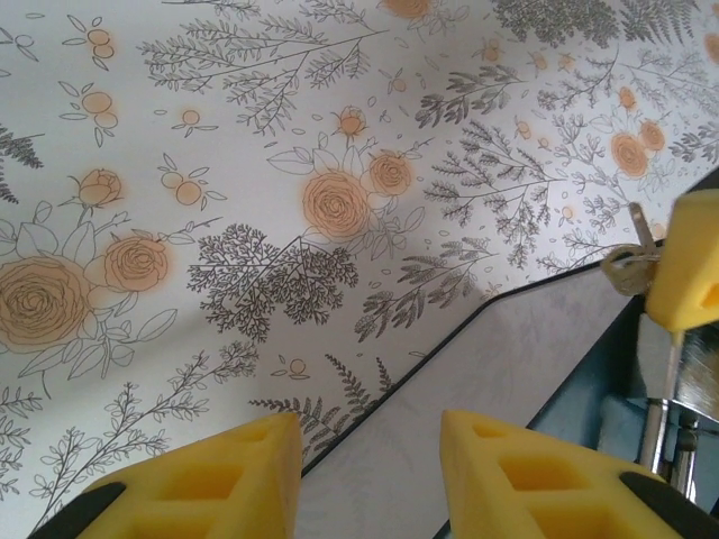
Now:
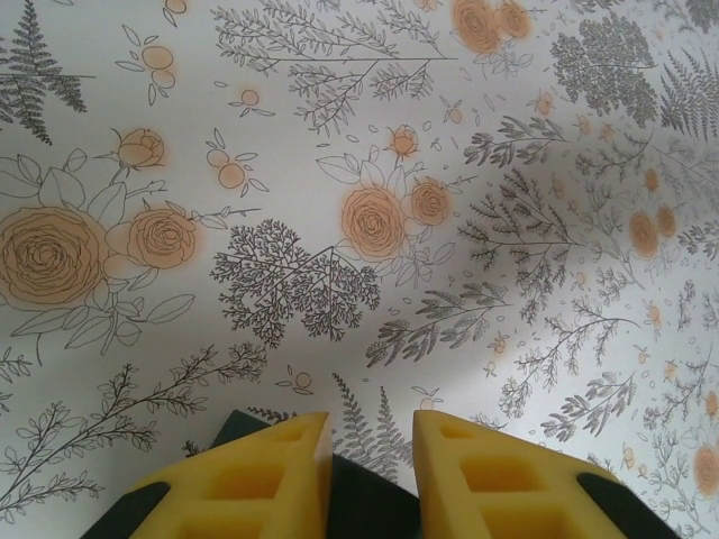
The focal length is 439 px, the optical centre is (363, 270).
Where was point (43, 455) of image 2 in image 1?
[68, 476]
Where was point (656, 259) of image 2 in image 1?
[649, 176]
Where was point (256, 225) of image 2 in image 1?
[221, 232]
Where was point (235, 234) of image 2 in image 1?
[203, 245]
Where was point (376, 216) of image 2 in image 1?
[338, 198]
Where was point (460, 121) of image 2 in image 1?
[405, 89]
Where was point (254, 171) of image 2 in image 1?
[209, 183]
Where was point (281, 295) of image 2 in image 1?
[259, 292]
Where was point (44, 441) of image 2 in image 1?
[67, 464]
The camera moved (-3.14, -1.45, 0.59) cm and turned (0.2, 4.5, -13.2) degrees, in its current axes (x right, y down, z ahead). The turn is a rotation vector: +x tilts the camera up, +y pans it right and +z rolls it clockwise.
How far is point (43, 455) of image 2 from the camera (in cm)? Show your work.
Match in image 1: (68, 476)
Lens distortion: small
Corrected for the turn = (68, 476) rotated by (-0.2, -4.5, 13.2) degrees = (-28, 409)
Shift in x = -28 - 43 = -71 px
Pixels from centre = -28 - 363 = -391 px
Depth = (focal length * move right - pixels from centre * move ahead) / shift = (439 * (-3.14) - (-391) * 0.59) / (-71) = (-1378.46 - (-230.69)) / (-71) = -1147.77 / (-71) = 16.2 cm
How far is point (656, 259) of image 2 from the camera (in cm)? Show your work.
Match in image 1: (649, 176)
Lens distortion: small
Corrected for the turn = (649, 176) rotated by (-0.2, -4.5, 13.2) degrees = (615, 243)
Shift in x = 615 - 656 = -41 px
Pixels from centre = 615 - 363 = 252 px
Depth = (focal length * move right - pixels from centre * move ahead) / shift = (439 * (-3.14) - 252 * 0.59) / (-41) = (-1378.46 - 148.68) / (-41) = -1527.14 / (-41) = 37.2 cm
